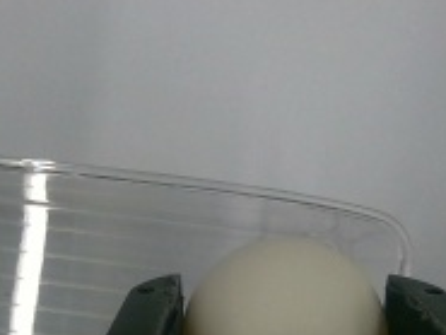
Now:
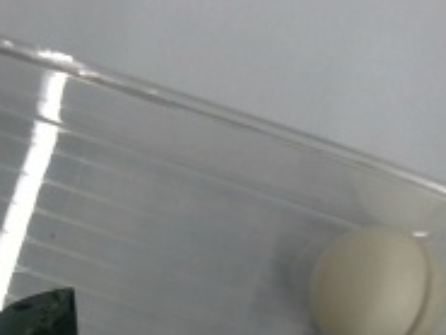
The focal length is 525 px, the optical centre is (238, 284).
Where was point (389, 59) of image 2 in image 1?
[274, 79]
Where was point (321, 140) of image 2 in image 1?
[230, 162]
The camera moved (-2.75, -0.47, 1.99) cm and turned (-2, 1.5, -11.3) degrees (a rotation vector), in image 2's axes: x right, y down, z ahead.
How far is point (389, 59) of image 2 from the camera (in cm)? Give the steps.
Same point in image 1: (274, 79)
Lens distortion: small
With the camera's turn undone = (274, 79) rotated by (2, -1.5, 11.3) degrees = (302, 68)
Disparity in x = 302 - 389 = -87 px
Pixels from centre = 302 - 238 = 64 px
Depth = (focal length * move right - pixels from centre * move ahead) / disparity = (525 * (-2.75) - 64 * 1.99) / (-87) = (-1443.75 - 127.36) / (-87) = -1571.11 / (-87) = 18.1 cm
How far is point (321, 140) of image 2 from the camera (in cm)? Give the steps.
Same point in image 1: (230, 162)
Lens distortion: small
With the camera's turn undone = (230, 162) rotated by (2, -1.5, 11.3) degrees = (242, 142)
Disparity in x = 242 - 321 = -79 px
Pixels from centre = 242 - 238 = 4 px
Depth = (focal length * move right - pixels from centre * move ahead) / disparity = (525 * (-2.75) - 4 * 1.99) / (-79) = (-1443.75 - 7.96) / (-79) = -1451.71 / (-79) = 18.4 cm
